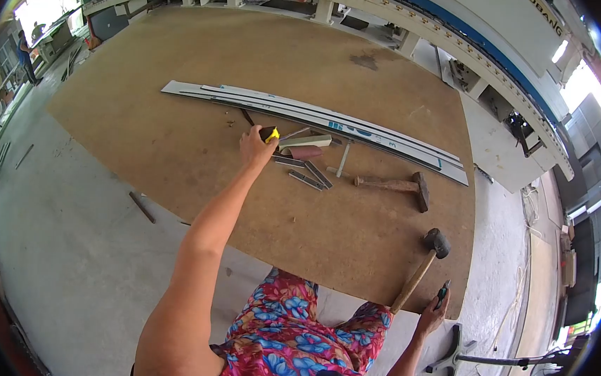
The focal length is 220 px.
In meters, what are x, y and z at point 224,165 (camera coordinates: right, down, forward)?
(-0.202, -0.058, 0.551)

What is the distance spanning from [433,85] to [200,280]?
47.53 inches

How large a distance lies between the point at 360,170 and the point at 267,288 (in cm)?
40.1

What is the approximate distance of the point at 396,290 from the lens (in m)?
0.48

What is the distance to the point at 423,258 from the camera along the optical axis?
0.52m

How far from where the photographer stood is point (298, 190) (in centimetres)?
55.4

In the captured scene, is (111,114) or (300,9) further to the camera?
(300,9)

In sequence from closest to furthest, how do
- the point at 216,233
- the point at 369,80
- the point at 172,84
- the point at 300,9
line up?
the point at 216,233, the point at 172,84, the point at 369,80, the point at 300,9

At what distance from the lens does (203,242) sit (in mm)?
328

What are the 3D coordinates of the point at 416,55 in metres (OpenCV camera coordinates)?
(0.683, -0.760, 0.952)

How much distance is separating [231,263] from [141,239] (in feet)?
1.73

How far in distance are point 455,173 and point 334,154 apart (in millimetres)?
466

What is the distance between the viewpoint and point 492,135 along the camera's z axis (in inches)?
39.78

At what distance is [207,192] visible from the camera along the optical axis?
0.52m

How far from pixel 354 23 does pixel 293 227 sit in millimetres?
1234

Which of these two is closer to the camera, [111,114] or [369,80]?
[111,114]

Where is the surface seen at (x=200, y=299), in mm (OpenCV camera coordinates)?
(-127, 144, 232)

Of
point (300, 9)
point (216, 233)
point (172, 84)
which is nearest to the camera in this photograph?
point (216, 233)

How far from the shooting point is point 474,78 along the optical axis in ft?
2.76

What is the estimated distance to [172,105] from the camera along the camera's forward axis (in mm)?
577

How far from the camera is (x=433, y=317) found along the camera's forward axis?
40.6cm

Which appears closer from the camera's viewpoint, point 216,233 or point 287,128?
point 216,233

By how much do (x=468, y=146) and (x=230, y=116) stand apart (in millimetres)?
944
